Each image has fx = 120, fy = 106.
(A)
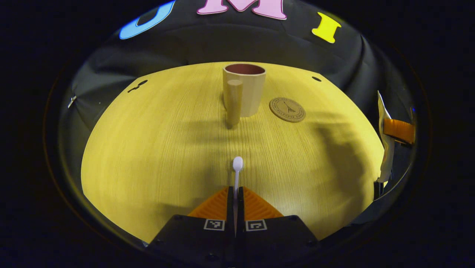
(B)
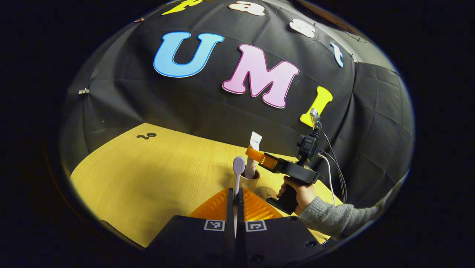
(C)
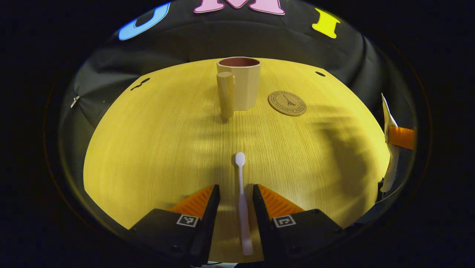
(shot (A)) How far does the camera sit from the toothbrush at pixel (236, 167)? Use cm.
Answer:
16.0 cm
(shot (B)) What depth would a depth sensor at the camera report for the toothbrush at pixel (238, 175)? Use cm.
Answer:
14.0 cm
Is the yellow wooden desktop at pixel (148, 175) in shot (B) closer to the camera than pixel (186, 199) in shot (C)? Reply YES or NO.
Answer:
NO
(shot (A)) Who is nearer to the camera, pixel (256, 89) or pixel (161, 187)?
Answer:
Pixel (161, 187)
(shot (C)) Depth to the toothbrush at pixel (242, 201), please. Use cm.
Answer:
13.8 cm
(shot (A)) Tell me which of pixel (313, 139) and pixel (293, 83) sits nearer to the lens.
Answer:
Pixel (313, 139)
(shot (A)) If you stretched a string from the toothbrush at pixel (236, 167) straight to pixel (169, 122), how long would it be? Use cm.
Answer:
18.0 cm
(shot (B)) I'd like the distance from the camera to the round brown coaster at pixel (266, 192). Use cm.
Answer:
38.6 cm
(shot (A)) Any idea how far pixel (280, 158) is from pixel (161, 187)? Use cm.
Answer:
20.5 cm
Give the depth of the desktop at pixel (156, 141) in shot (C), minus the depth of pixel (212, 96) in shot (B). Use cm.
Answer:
-34.5 cm
